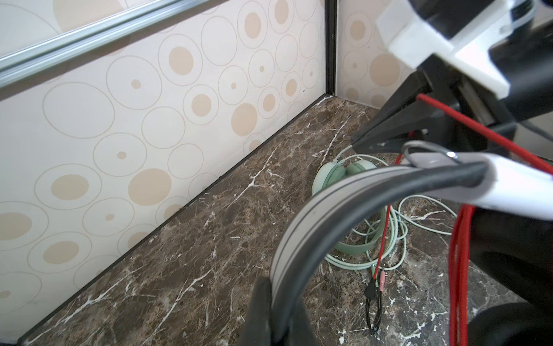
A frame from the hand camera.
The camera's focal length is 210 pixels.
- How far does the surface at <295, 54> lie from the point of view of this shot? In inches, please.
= 27.9
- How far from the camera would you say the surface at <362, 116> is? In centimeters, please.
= 72.6
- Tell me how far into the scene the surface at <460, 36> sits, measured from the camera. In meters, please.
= 0.108
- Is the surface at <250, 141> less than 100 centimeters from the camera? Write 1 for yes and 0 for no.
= 1
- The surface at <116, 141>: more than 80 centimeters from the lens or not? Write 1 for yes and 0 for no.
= 0
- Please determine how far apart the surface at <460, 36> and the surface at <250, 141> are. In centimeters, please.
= 66.0
